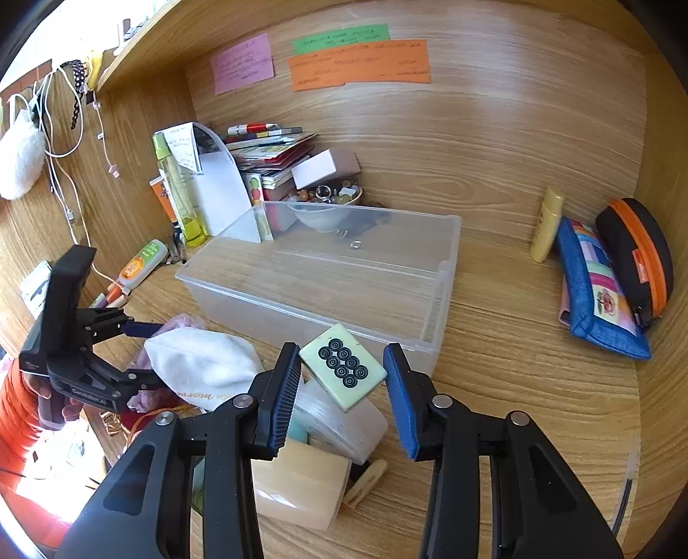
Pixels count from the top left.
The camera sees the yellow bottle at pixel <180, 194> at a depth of 371 millimetres.
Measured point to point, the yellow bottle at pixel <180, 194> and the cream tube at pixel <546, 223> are 544 millimetres apart.
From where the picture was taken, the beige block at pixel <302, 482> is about 114 millimetres away.
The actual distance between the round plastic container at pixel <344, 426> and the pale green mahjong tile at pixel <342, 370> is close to 51 millimetres.
